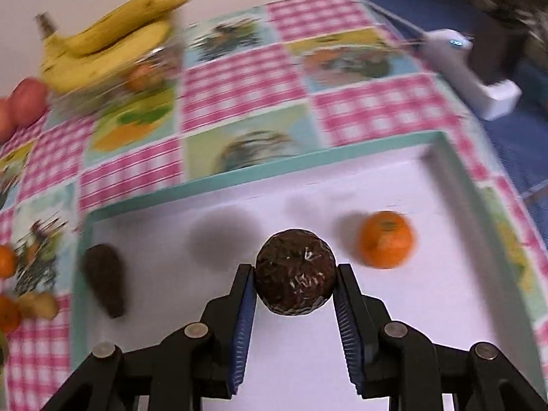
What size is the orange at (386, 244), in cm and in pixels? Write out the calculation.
Actual size ≈ 3.5 cm
Opposite edges: (386, 210), (386, 268)
Size in the image = 268 - 210 = 58 px
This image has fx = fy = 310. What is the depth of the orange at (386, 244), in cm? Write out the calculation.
Distance from the camera = focal length · actual size / size in the image = 310 · 3.5 / 58 = 18.7 cm
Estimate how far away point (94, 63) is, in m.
0.272
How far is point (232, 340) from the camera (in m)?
0.073
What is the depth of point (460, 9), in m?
0.368
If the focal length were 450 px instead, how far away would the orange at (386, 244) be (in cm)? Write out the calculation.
Distance from the camera = focal length · actual size / size in the image = 450 · 3.5 / 58 = 27.2 cm
